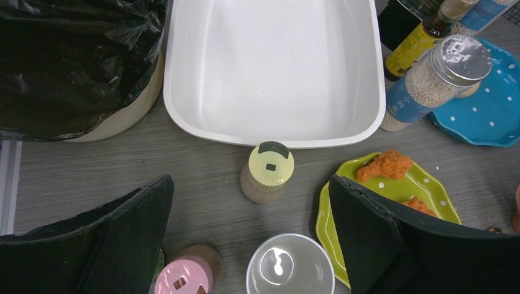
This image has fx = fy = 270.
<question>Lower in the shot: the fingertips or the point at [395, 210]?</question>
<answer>The point at [395, 210].</answer>
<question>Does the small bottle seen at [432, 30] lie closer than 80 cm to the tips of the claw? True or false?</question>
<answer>True.</answer>
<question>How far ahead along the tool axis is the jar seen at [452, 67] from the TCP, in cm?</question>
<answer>15.2</answer>
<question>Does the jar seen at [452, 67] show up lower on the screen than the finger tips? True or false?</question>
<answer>False.</answer>
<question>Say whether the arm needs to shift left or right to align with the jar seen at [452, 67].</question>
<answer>right</answer>
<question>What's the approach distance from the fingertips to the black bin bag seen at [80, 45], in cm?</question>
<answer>10.6</answer>
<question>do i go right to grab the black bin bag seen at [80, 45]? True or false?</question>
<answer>False.</answer>
